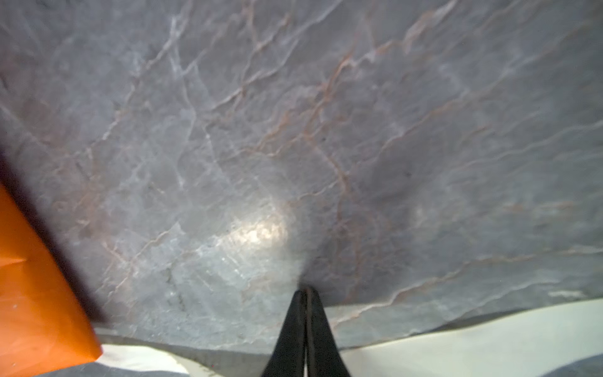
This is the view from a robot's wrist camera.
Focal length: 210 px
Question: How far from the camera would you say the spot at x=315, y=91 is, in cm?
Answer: 6.3 cm.

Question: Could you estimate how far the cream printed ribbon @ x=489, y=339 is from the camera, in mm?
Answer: 87 mm.

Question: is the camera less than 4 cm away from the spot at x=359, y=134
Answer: Nope.

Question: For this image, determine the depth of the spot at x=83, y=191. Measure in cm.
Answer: 9.5 cm.

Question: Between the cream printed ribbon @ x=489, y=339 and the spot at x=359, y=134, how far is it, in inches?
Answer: 3.8 in.

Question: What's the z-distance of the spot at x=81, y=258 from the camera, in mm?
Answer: 114 mm.

